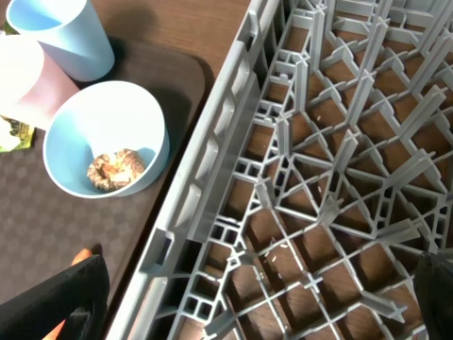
1. As pictured, is the light blue cup at 108,121 to the right or the left of the gripper fingers?
A. left
B. right
A. left
2. Judging by the picture, is the gripper right of the pink cup at 19,86 or left of it?
A. right
B. left
A. right
3. Gripper should close in on the pink cup at 19,86. Down or up in the image?
A. up
B. down
A. up
